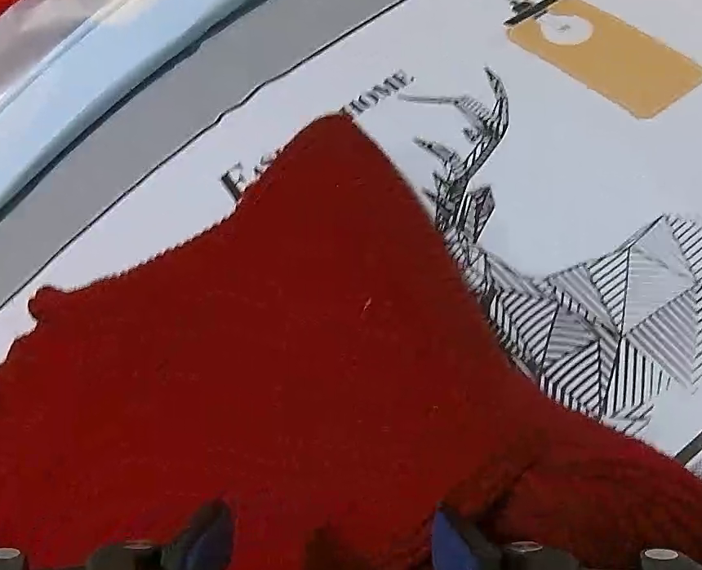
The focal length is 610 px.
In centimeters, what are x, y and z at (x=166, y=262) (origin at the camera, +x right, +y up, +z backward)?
(-9.5, 1.3, -30.8)

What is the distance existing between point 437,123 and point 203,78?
20.2 centimetres

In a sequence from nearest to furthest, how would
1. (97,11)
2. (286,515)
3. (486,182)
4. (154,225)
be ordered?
(286,515), (486,182), (154,225), (97,11)

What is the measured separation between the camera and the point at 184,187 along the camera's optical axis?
364 mm

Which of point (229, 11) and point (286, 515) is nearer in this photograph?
point (286, 515)

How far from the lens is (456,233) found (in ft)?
0.891

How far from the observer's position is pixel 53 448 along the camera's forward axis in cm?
24.5

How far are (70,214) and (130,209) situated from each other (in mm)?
63

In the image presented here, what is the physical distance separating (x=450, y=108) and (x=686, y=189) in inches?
5.13

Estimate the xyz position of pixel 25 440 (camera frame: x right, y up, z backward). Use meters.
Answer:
(-0.165, -0.074, -0.272)

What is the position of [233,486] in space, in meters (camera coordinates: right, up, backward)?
(-0.039, -0.067, -0.194)

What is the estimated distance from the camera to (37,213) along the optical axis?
16.86 inches

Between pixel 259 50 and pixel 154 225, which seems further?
pixel 259 50

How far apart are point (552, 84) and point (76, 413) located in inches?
11.45

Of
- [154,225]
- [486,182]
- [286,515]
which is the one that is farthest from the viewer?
[154,225]

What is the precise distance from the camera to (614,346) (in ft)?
0.714

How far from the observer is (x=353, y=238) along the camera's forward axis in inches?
10.25

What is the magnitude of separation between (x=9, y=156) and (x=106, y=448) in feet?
1.197

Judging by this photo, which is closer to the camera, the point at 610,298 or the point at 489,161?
the point at 610,298

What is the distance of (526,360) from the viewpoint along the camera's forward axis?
227 mm

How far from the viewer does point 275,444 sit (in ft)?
0.648

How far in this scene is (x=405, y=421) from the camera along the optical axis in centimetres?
18.3

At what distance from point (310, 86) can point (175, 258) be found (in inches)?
5.65
